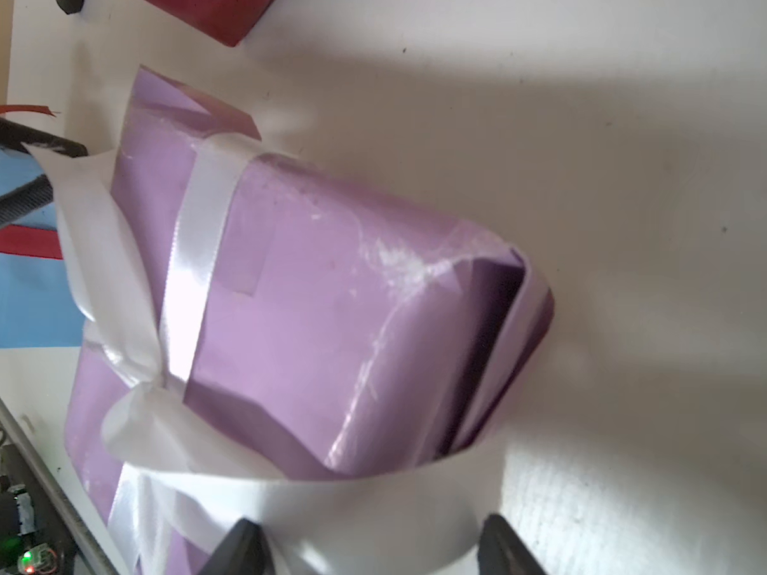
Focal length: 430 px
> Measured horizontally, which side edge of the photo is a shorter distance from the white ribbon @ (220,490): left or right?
left
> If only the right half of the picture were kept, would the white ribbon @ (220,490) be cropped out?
yes
